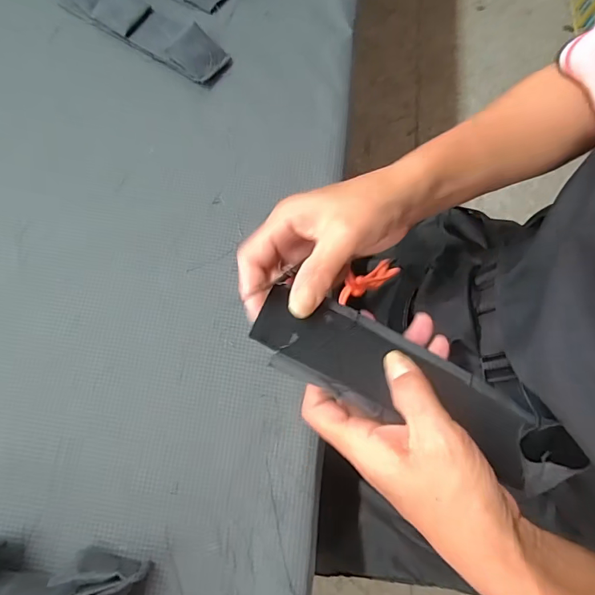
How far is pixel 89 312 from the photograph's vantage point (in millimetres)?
342

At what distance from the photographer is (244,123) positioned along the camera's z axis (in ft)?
1.396

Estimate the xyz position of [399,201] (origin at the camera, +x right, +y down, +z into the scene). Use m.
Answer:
(0.060, -0.058, 0.244)

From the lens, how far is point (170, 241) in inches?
14.31

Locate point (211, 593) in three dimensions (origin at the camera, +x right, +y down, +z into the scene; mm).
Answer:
(-61, 204, 306)

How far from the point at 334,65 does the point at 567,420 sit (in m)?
0.386

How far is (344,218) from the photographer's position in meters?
0.229

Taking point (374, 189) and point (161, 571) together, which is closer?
point (374, 189)

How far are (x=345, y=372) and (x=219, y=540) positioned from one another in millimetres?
177

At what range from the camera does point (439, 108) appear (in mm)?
1413

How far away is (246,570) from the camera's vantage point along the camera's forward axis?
0.313 m

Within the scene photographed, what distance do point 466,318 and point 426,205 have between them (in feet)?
0.352

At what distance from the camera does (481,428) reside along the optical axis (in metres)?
0.281

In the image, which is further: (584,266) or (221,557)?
(221,557)

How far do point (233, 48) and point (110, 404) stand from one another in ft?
1.204

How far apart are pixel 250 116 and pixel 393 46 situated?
1.320 m

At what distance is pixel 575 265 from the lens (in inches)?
7.87

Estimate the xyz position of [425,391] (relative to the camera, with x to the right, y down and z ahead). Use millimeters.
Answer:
(64, 46, 216)

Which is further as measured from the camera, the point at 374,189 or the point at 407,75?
the point at 407,75

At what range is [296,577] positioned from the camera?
0.313 metres

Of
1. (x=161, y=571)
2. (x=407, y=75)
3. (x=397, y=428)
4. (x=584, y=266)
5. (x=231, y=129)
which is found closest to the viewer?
(x=584, y=266)

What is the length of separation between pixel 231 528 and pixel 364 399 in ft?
0.523

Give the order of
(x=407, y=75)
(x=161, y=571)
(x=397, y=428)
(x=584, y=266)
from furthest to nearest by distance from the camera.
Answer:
1. (x=407, y=75)
2. (x=161, y=571)
3. (x=397, y=428)
4. (x=584, y=266)
